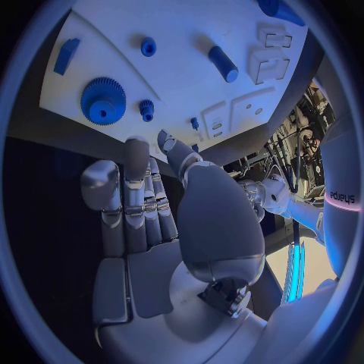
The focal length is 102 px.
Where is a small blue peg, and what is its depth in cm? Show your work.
Position in the image: (145, 110)
Endpoints: (146, 99), (146, 121)
Apparent size = 121 - 99 = 22 px
Real size ≈ 2.7 cm
Depth = focal length * real size / apparent size = 102 * 2.7 / 22 = 12.5 cm
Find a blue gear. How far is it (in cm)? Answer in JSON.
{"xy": [103, 101], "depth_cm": 8.1}
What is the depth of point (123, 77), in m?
0.08
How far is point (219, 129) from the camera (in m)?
0.23
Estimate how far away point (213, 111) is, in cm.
17.2
